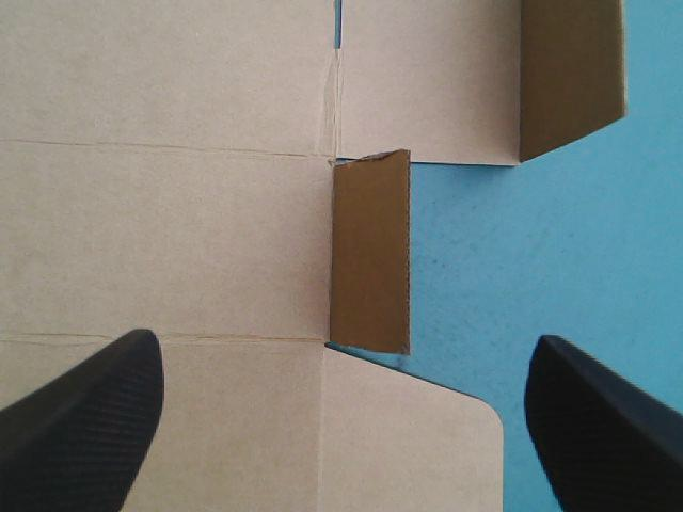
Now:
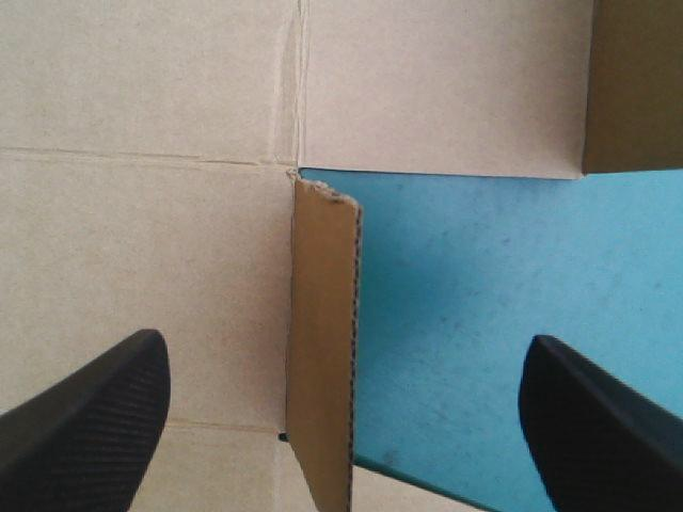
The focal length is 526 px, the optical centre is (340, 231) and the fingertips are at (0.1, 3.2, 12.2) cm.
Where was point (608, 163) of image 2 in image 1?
[535, 149]
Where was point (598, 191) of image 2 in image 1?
[529, 174]
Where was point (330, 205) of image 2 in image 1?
[378, 160]
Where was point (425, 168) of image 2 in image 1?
[420, 158]
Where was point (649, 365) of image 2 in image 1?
[569, 287]
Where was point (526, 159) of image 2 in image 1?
[484, 153]
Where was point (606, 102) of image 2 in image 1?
[532, 113]
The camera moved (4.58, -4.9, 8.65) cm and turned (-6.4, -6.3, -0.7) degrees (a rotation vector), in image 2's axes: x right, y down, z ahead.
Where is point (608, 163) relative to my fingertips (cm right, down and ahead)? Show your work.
In image 1: (535, 149)
Lens distortion: small
Without the rotation = (535, 149) rotated by (6.4, 6.3, 0.7) degrees = (611, 85)
Parallax in y = 85 - 163 = -78 px
Pixels from centre = 85 - 231 = -146 px
Depth = (focal length × move down - pixels from centre × move ahead) / parallax = (526 × (-4.9) - (-146) × 8.65) / (-78) = (-2577.4 - (-1262.9)) / (-78) = -1314.5 / (-78) = 16.9 cm
Right of the camera = (x - centre x) × depth / focal length = (608 - 340) × 16.9 / 526 = 8.6 cm
Down from the camera = (y - centre y) × depth / focal length = (163 - 231) × 16.9 / 526 = -2.2 cm
Offset = (right, down, depth) - fingertips = (8.6, -2.2, 16.9) - (0.1, 3.2, 12.2) = (8.5, -5.4, 4.7) cm
Between the fingers? no
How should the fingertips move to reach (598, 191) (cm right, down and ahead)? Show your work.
In image 1: (529, 174)
Lens distortion: small
Without the rotation = (529, 174) rotated by (6.4, 6.3, 0.7) degrees = (603, 112)
Parallax in y = 112 - 191 = -79 px
Pixels from centre = 112 - 231 = -119 px
Depth = (focal length × move down - pixels from centre × move ahead) / parallax = (526 × (-4.9) - (-119) × 8.65) / (-79) = (-2577.4 - (-1029.35)) / (-79) = -1548.05 / (-79) = 19.6 cm
Right of the camera = (x - centre x) × depth / focal length = (598 - 340) × 19.6 / 526 = 9.6 cm
Down from the camera = (y - centre y) × depth / focal length = (191 - 231) × 19.6 / 526 = -1.5 cm
Offset = (right, down, depth) - fingertips = (9.6, -1.5, 19.6) - (0.1, 3.2, 12.2) = (9.5, -4.7, 7.4) cm
Between the fingers? no
